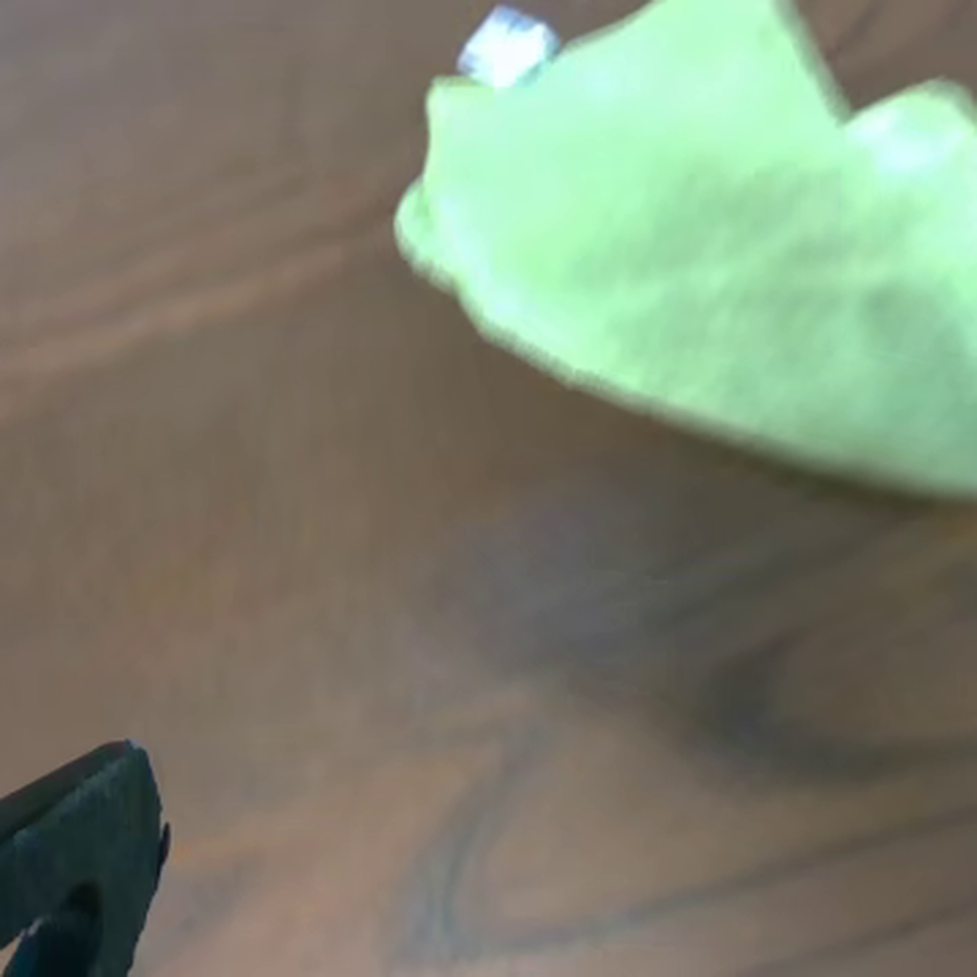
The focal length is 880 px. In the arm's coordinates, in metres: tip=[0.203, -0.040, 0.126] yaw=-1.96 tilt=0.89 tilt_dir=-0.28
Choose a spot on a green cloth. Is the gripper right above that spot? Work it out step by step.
Green cloth: at (818, 283)
Going straight down, the gripper lands at: (652, 868)
Gap right in the picture ≈ 0.057 m
Gap up in the picture ≈ 0.162 m
Picture right, in the arm's axes = (cos(yaw), sin(yaw)) = (cos(-1.96), sin(-1.96)) = (-0.379, -0.925)
Picture up, in the arm's axes = (-sin(yaw), cos(yaw)) = (0.925, -0.379)
Move = gap right × picture right + gap up × picture up = 0.057 × (-0.379, -0.925) + 0.162 × (0.925, -0.379) = (0.128, -0.114) m
Target = tip + move = (0.203, -0.040) + (0.128, -0.114) = (0.331, -0.154) m
Distance to move = √(0.128² + (-0.114)²) = 0.171 m
Lined up (within 0.02 m)? 0.171 ≥ 0.02, so no
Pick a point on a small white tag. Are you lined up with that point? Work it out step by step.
Small white tag: at (511, 44)
Going straight down, the gripper lands at: (652, 868)
Gap right in the picture ≈ -0.041 m
Gap up in the picture ≈ 0.277 m
Picture right, in the arm's axes = (cos(yaw), sin(yaw)) = (cos(-1.96), sin(-1.96)) = (-0.379, -0.925)
Picture up, in the arm's axes = (-sin(yaw), cos(yaw)) = (0.925, -0.379)
Move = gap right × picture right + gap up × picture up = -0.041 × (-0.379, -0.925) + 0.277 × (0.925, -0.379) = (0.272, -0.067) m
Target = tip + move = (0.203, -0.040) + (0.272, -0.067) = (0.475, -0.107) m
Distance to move = √(0.272² + (-0.067)²) = 0.280 m
Lined up (within 0.02 m)? 0.280 ≥ 0.02, so no
